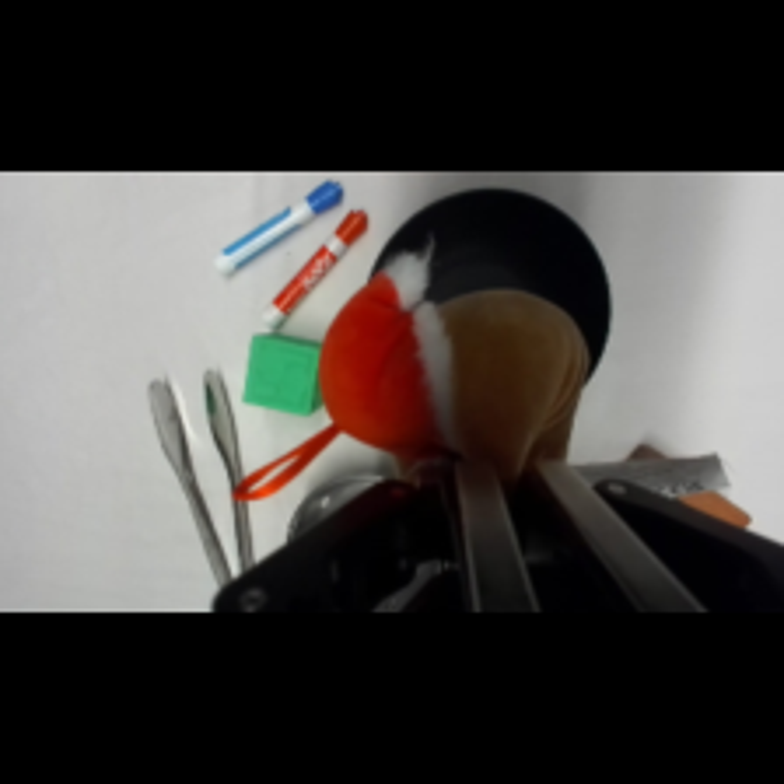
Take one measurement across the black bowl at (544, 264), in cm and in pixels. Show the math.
True size ≈ 15.7 cm
Edge pixels: (410, 217), (612, 307)
Size in the image = √((612 - 410)² + (307 - 217)²) = 221 px
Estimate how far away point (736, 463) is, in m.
0.37
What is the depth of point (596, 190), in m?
0.35
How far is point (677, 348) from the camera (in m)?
0.36
